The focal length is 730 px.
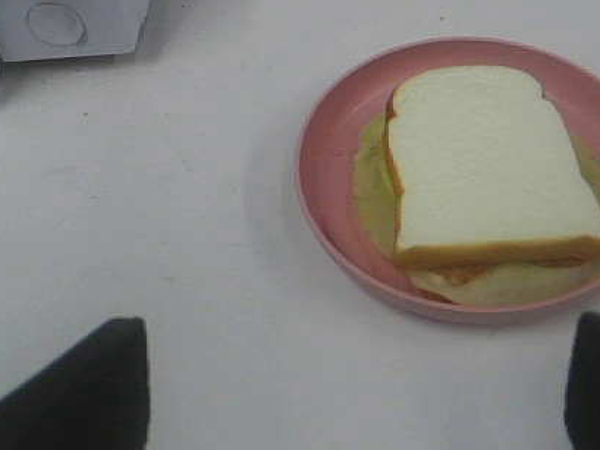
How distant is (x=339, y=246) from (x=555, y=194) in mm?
121

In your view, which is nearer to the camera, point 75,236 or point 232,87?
point 75,236

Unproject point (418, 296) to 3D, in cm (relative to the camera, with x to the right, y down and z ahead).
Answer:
(6.3, 3.8, 38.6)

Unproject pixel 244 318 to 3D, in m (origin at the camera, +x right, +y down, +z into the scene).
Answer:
(-0.030, 0.051, 0.404)

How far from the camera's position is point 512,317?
0.364 metres

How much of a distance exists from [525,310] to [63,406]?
298 mm

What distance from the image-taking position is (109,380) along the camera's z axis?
0.105 meters

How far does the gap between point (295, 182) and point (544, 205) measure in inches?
5.40

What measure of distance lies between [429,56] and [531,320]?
0.633 ft

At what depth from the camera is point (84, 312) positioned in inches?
16.47

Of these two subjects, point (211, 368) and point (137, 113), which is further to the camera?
point (137, 113)

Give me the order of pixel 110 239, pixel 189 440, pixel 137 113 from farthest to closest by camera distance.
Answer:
1. pixel 137 113
2. pixel 110 239
3. pixel 189 440

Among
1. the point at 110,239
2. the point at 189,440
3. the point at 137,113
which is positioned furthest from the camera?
the point at 137,113

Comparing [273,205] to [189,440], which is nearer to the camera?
[189,440]

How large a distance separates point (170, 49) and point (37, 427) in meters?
0.487

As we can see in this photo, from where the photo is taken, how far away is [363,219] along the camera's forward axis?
0.418m

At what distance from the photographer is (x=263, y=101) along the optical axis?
0.503 m

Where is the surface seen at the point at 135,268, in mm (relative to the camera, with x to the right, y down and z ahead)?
(-93, 25, 432)

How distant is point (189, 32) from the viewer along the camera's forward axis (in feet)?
1.815

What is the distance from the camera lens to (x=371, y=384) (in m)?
0.374

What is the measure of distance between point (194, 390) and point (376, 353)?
0.094m

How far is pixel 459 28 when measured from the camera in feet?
1.737

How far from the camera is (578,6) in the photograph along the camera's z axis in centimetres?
53.3
